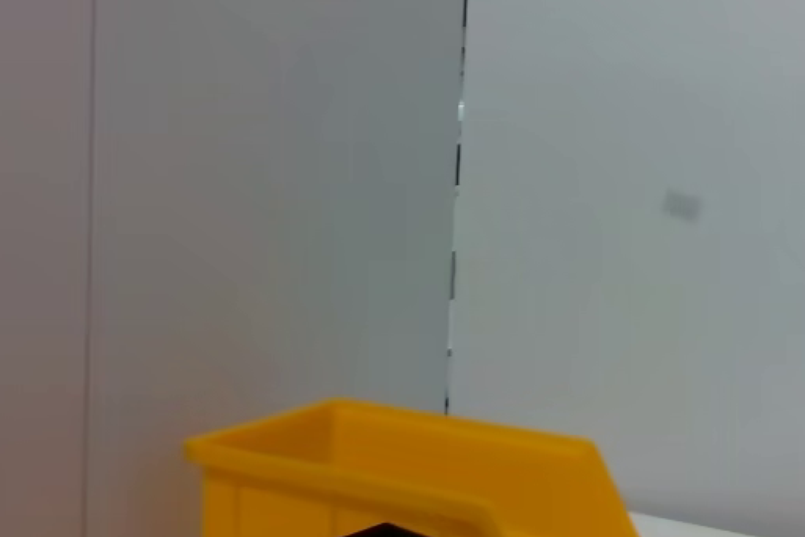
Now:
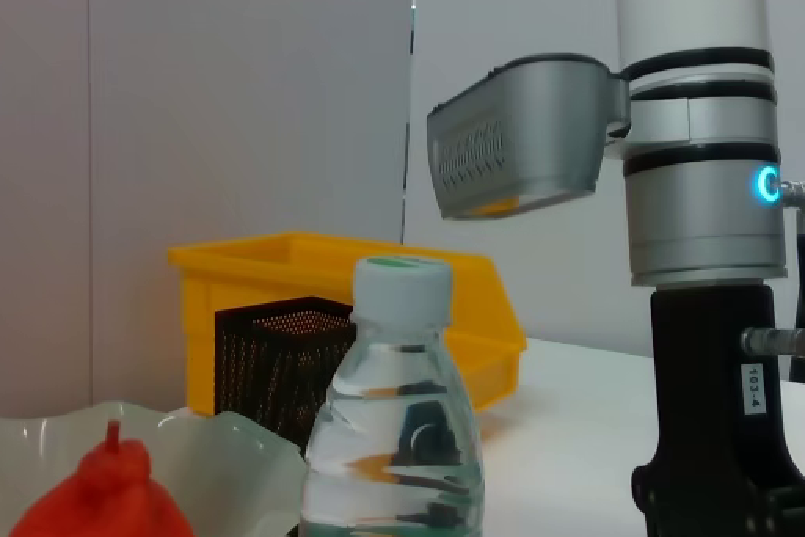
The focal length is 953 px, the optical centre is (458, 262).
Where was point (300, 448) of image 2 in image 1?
out of view
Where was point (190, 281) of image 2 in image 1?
[214, 484]
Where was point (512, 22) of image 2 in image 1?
[578, 138]
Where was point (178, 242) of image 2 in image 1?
[195, 421]
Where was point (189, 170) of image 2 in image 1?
[211, 329]
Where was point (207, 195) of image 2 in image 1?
[232, 357]
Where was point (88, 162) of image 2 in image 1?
[87, 331]
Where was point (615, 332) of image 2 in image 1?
[709, 500]
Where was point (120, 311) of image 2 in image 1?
[120, 519]
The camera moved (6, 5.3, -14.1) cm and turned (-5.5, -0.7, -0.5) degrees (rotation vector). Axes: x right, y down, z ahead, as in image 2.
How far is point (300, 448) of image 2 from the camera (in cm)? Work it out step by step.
Match in image 1: out of view, so can't triangulate
Depth ≈ 49.5 cm
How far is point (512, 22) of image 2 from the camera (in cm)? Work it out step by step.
Match in image 1: (578, 138)
Lens distortion: small
Without the rotation = (578, 138) rotated by (5.5, 0.7, 0.5) degrees = (594, 44)
Parallax in x = 594 − 512 = 82 px
Pixels from centre = 594 − 458 = 136 px
Depth = (focal length × move right − pixels from centre × move ahead) ÷ parallax = (953 × 6 − 136 × (-14.1)) ÷ 82 = (5718 − (-1917.6)) ÷ 82 = 7635.6 ÷ 82 = 93.1 cm
